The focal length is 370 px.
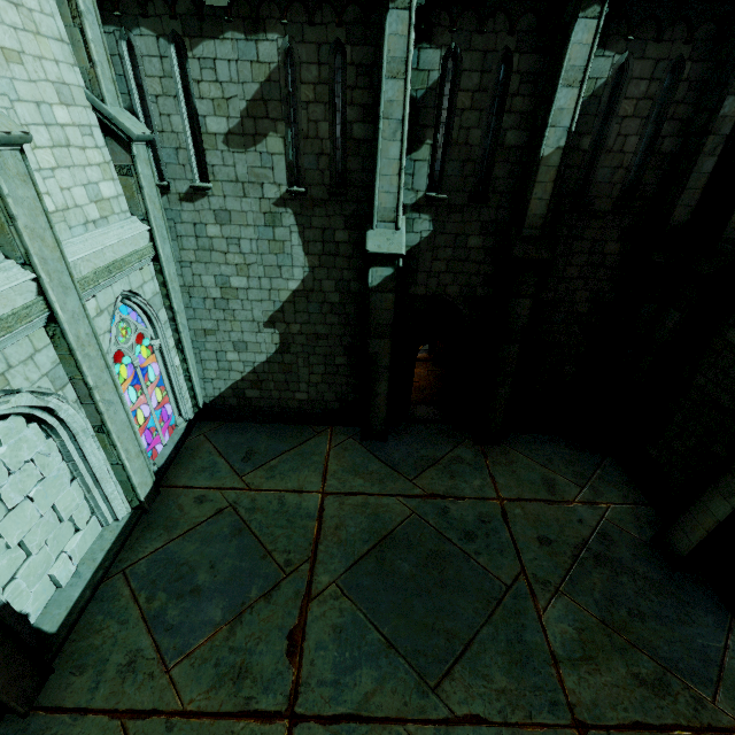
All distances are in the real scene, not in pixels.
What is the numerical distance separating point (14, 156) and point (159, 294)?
4.08 metres

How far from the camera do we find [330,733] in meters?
5.32

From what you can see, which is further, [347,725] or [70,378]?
[70,378]

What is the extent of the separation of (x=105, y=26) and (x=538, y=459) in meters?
13.3

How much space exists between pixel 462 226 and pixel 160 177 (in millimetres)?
6859

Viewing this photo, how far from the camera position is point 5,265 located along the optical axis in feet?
16.7

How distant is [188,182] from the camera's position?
8062mm

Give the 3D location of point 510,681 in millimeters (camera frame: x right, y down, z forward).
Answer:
(2296, 5045, 5902)

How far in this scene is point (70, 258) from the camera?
5.94 m

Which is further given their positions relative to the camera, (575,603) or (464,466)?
(464,466)

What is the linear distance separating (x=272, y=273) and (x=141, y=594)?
711 cm

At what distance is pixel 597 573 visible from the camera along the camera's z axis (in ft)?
24.4

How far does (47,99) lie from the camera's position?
19.4ft

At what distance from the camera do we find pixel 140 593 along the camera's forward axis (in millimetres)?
6801

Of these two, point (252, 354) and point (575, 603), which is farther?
point (252, 354)

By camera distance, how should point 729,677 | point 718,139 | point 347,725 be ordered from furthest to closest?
point 718,139 → point 729,677 → point 347,725

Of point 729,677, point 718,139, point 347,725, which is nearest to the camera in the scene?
point 347,725

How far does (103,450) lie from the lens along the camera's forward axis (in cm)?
721

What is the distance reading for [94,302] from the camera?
670cm

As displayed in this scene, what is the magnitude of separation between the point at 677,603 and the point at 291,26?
1295 centimetres

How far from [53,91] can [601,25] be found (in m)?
9.22

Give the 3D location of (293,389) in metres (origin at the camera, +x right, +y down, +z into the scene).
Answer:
(-2.14, 0.65, 10.60)

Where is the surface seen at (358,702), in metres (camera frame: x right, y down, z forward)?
(-0.13, 5.12, 5.62)
